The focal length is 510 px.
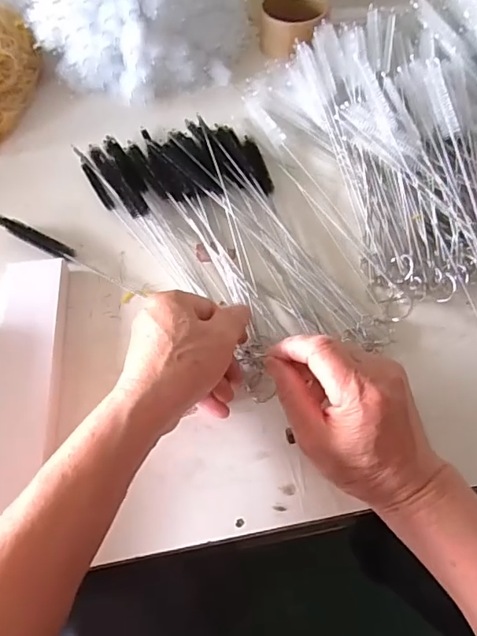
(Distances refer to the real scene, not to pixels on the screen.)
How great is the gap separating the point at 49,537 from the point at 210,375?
0.130 m

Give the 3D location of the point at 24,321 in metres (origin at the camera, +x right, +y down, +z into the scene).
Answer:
(-0.179, 0.003, 0.424)

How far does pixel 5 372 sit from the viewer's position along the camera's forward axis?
0.400 metres

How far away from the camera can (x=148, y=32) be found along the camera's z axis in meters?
0.539

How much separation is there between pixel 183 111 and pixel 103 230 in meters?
0.186

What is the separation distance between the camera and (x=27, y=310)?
1.408ft

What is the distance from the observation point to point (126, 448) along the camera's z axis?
0.941ft

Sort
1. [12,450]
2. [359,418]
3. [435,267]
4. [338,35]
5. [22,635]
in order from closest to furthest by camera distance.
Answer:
[22,635], [359,418], [12,450], [435,267], [338,35]

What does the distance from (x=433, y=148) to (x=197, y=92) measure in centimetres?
28.5

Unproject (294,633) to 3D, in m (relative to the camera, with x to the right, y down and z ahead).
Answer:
(0.106, 0.594, 0.948)

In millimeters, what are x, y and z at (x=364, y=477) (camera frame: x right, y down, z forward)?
(79, 101, 319)

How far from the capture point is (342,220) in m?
0.485

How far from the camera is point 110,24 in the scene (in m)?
0.521

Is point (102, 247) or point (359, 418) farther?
point (102, 247)

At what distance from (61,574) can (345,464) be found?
0.577ft

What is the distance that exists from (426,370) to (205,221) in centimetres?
23.6

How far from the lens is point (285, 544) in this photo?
39.37 inches

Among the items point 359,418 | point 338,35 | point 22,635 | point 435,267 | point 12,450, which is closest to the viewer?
point 22,635

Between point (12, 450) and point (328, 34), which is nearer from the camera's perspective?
point (12, 450)

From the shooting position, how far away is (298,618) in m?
0.953

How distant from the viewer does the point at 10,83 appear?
0.555m

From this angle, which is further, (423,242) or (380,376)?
(423,242)

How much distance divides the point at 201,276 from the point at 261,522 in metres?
0.215
